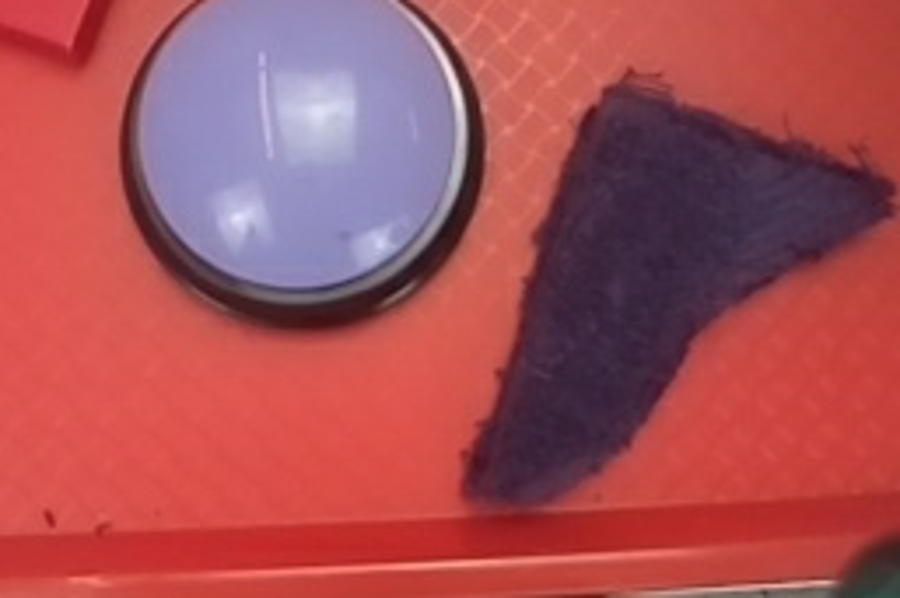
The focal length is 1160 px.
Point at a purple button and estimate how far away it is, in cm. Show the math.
Location: (295, 138)
Edge pixels: (127, 143), (471, 143)
Size in pixels = 471 - 127 = 344 px
Physical size ≈ 7.7 cm
Distance from the camera = focal length × physical size / size in pixels = 1160 × 7.7 / 344 = 26.0 cm
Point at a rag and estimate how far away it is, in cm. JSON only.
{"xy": [660, 278], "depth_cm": 27.6}
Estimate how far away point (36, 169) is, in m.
0.282
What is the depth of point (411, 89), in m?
0.257
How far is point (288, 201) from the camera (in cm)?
25.4
